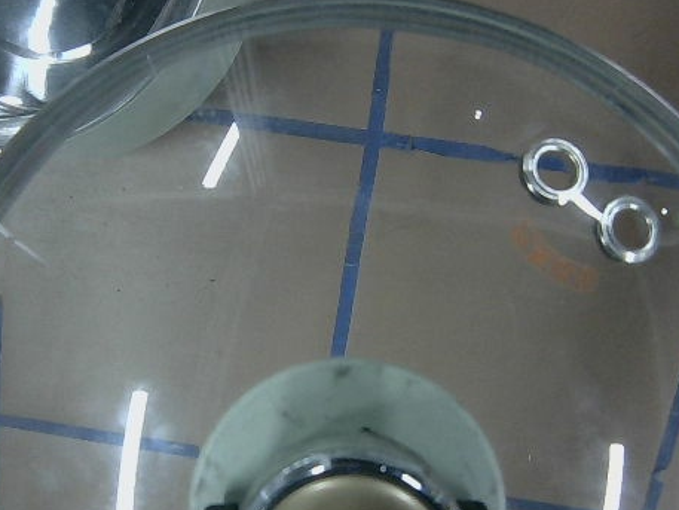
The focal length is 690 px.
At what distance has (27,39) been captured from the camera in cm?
40.6

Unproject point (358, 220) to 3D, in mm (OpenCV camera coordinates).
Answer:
(13, -22, 461)

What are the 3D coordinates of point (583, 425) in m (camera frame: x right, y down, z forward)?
(0.167, 0.117, 0.481)

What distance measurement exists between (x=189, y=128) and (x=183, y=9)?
0.349ft

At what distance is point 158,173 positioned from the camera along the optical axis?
39.8 centimetres

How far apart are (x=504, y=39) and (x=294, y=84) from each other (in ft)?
0.919

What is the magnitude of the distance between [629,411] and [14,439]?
1.355ft

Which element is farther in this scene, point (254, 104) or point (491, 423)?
point (491, 423)

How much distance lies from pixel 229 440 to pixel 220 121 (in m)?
0.311

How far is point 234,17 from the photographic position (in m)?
0.177

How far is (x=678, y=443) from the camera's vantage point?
0.482 metres

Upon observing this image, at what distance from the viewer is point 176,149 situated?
15.94 inches

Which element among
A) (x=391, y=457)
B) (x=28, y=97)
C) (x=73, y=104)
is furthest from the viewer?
(x=28, y=97)

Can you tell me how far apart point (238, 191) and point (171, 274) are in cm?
6.8

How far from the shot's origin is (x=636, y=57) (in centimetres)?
44.5

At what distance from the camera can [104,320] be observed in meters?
0.425

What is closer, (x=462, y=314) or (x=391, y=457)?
(x=391, y=457)

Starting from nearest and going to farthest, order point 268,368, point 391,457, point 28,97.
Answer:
point 391,457 < point 28,97 < point 268,368

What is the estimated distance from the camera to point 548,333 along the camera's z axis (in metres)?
0.471

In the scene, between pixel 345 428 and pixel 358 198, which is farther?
pixel 358 198

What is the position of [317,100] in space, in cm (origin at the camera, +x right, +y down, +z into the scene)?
(-1.5, -9.9, 44.8)

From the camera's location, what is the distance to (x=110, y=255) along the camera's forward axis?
408 mm

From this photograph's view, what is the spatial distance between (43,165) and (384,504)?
0.407 feet
